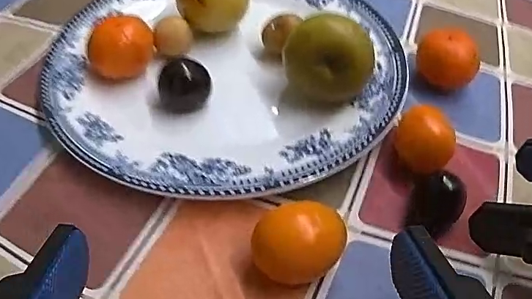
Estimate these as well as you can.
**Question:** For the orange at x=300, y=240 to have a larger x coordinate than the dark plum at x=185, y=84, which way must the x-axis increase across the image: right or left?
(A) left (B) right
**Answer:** B

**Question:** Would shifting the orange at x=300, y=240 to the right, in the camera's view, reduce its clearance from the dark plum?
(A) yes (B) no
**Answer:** B

